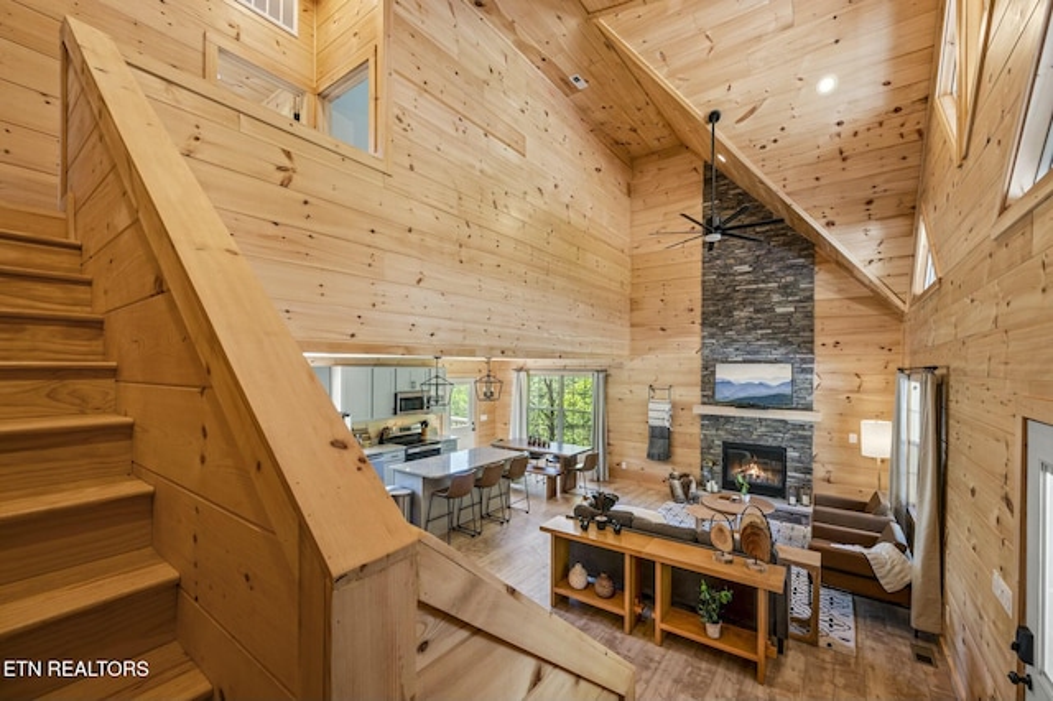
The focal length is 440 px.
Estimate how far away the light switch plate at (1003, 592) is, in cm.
225.4
